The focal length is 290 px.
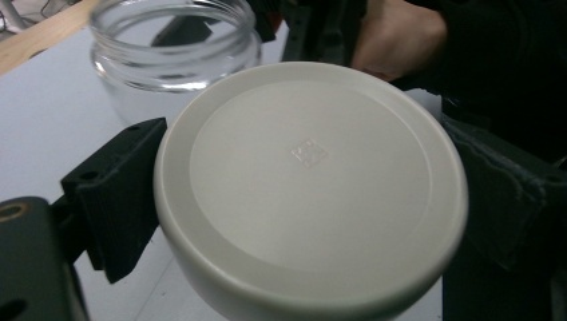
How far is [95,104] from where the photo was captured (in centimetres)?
32.1

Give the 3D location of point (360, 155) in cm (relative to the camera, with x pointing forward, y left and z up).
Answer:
(7.9, -2.1, 0.1)

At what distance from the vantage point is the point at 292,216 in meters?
0.069

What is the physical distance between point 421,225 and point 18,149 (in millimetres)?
355

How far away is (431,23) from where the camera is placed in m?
0.198

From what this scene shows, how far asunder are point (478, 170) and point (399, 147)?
0.068ft

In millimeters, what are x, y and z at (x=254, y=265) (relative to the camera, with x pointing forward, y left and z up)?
(61, 6, -22)

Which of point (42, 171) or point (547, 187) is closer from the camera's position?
point (547, 187)

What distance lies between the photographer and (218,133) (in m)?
0.082

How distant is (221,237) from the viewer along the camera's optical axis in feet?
0.213

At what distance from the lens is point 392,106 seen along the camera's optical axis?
8.9 cm

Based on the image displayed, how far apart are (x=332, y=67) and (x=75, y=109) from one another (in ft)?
1.073

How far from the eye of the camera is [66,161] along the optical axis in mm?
271

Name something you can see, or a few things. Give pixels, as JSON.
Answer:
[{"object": "jar", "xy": [174, 56]}]

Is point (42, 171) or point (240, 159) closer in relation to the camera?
point (240, 159)

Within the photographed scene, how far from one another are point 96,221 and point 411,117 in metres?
0.088

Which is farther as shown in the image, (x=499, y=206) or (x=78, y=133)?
(x=78, y=133)

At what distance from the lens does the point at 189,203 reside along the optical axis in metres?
0.069
